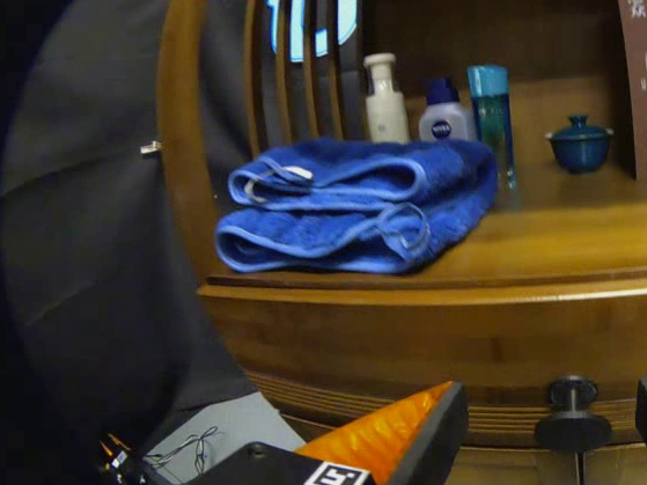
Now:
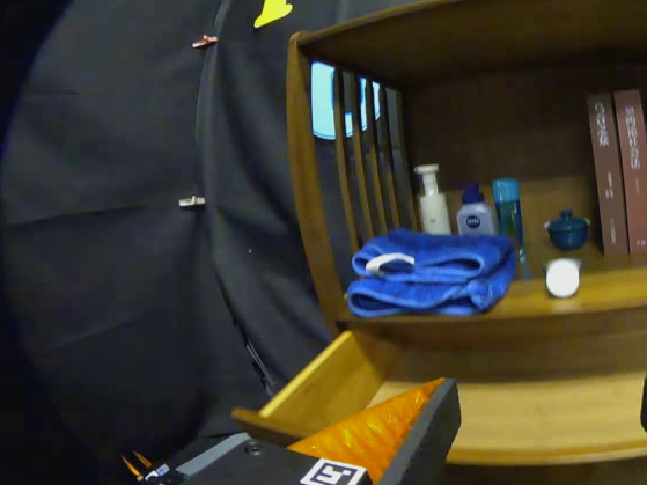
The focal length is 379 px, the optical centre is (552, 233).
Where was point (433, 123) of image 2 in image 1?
[401, 17]
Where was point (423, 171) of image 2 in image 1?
[372, 63]
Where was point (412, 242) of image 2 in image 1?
[334, 153]
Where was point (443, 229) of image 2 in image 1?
[394, 139]
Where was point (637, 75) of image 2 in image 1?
out of view
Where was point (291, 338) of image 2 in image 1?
hidden
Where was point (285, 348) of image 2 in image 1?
hidden
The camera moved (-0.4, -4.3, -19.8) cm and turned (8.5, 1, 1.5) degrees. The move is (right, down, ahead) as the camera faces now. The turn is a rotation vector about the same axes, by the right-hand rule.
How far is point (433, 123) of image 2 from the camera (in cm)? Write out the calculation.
In image 1: (401, 17)
Lens distortion: too large to triangulate
Depth by eye ≈ 66.5 cm
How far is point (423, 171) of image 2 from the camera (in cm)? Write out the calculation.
In image 1: (372, 63)
Lens distortion: too large to triangulate
Depth by eye ≈ 55.9 cm
